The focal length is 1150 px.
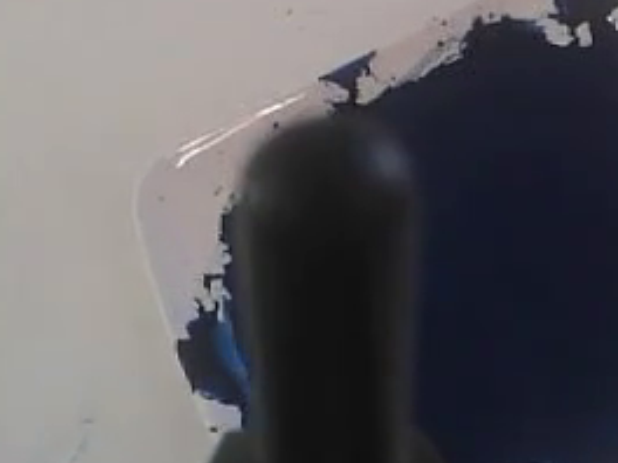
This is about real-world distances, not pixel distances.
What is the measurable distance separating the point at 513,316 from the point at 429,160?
93 millimetres

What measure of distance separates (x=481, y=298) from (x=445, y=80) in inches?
5.03

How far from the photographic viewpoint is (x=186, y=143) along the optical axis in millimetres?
518

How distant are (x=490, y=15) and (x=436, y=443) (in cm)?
22.1

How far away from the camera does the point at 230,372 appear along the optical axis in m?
0.439

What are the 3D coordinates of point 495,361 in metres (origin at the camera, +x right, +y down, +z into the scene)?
(0.067, 0.047, 0.416)

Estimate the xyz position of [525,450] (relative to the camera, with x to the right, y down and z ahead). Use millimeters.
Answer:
(72, 73, 388)

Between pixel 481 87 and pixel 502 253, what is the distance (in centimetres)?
9.9

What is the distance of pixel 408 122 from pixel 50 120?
0.194m

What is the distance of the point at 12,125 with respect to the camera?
594mm

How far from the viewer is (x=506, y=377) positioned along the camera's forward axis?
41.0 centimetres

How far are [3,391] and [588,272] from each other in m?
0.238

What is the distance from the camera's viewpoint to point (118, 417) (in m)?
0.448

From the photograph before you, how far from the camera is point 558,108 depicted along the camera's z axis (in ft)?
1.611

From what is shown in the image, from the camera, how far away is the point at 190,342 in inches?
17.69

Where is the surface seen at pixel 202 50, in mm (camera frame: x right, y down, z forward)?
(-55, -95, 598)

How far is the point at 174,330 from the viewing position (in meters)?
0.452

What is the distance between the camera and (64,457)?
1.451 ft
